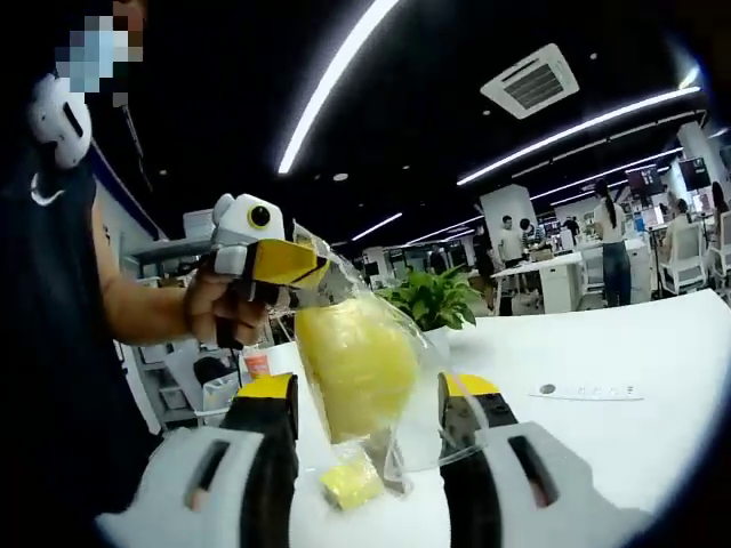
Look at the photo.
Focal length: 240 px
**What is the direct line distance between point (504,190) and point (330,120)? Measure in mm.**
4133 millimetres

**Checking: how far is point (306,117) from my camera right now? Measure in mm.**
1881 millimetres

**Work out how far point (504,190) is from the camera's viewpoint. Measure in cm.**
448.3 centimetres

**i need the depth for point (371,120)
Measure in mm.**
2244 millimetres

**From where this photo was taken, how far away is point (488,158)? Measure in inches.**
127.2 inches

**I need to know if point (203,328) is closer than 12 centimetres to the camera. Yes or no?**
No

